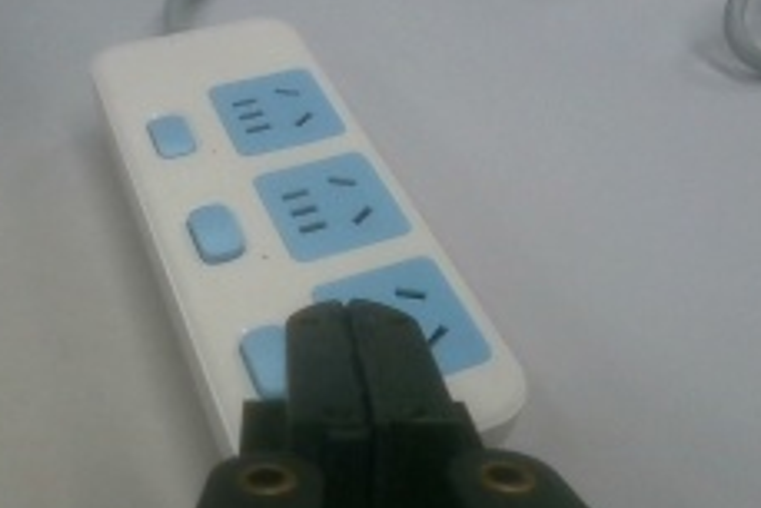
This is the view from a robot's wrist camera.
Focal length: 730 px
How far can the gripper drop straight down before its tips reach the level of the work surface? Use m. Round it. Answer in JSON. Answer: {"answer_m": 0.08}
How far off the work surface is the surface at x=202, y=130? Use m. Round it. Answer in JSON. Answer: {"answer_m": 0.03}
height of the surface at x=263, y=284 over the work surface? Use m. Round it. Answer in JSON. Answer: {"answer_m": 0.03}
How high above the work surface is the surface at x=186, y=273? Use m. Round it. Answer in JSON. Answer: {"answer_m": 0.03}
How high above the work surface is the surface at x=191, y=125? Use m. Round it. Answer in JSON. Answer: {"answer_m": 0.03}
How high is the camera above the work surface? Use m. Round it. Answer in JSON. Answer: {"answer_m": 0.17}
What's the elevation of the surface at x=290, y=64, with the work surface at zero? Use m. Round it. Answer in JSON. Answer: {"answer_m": 0.03}
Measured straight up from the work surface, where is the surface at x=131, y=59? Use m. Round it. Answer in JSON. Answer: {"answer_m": 0.03}
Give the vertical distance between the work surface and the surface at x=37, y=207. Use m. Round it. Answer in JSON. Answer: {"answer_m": 0.00}
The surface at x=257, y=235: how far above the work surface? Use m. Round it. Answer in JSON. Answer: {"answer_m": 0.03}
